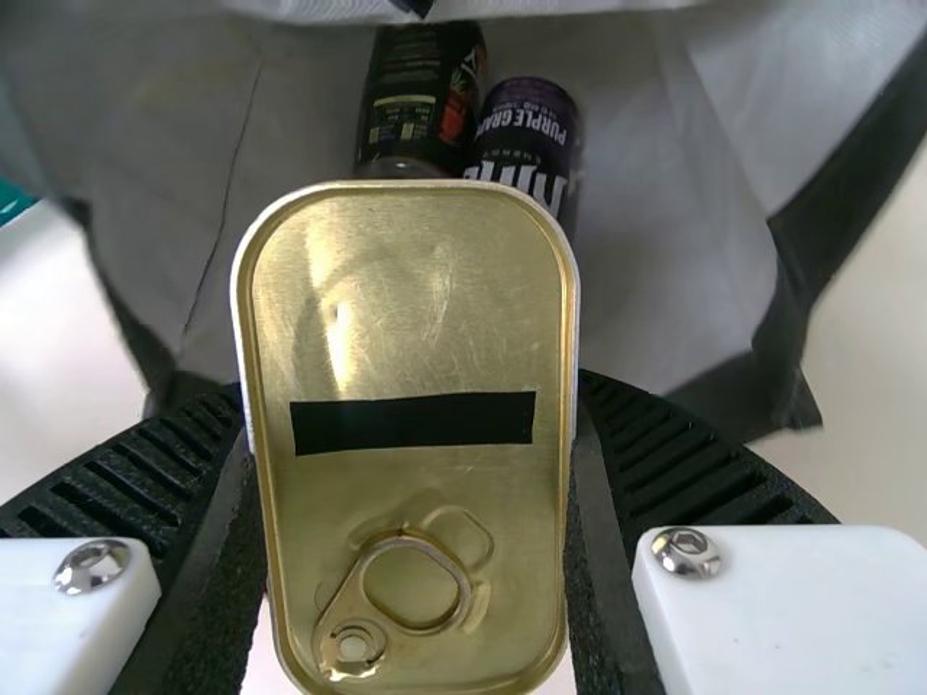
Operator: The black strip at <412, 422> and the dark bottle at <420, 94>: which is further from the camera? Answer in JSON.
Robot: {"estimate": "dark bottle"}
